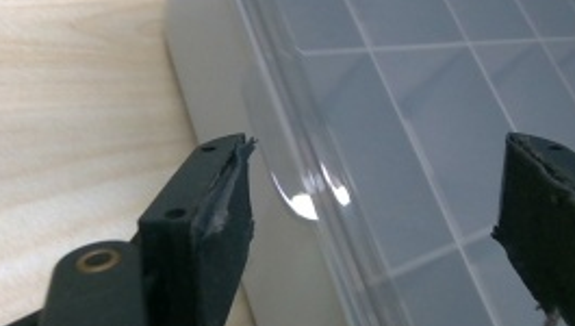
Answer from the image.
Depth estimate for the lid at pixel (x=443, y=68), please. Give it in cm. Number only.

18.8

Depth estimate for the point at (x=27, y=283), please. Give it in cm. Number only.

15.8

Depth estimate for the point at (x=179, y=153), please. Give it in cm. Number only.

19.4

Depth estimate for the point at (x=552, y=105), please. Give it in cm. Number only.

20.4

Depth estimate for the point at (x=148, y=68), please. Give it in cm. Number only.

20.3

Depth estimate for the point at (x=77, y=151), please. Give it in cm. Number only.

17.9

